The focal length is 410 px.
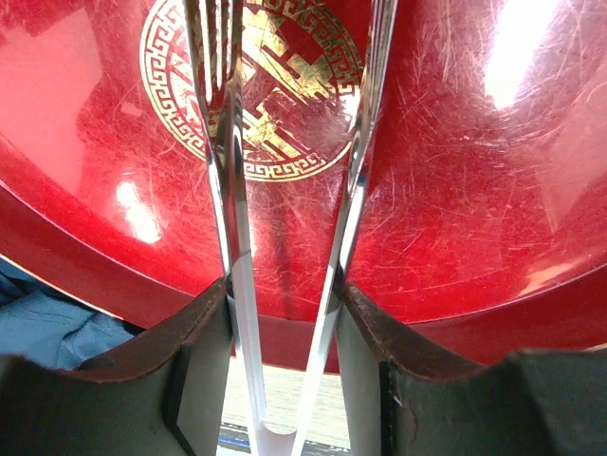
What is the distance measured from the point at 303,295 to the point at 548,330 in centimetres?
10.8

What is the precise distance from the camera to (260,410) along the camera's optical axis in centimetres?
15.4

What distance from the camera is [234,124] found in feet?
0.410

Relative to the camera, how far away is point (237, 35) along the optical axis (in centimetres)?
11.2

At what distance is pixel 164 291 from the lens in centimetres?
22.7

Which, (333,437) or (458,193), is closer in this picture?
(458,193)

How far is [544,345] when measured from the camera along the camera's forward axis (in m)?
0.164

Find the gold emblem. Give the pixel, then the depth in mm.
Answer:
[273, 85], 122 mm

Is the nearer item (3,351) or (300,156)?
(300,156)

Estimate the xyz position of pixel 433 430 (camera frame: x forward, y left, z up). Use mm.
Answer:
(54, -17, -27)

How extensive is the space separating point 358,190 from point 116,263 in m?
0.146

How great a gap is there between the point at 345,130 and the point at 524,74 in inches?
1.96

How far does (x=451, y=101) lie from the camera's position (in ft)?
0.381

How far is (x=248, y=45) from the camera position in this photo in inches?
4.47

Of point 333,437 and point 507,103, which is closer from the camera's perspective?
point 507,103

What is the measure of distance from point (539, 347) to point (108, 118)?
19.1cm

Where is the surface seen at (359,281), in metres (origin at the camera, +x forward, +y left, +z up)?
(0.192, -0.026, -0.025)

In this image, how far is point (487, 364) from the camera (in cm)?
17.8
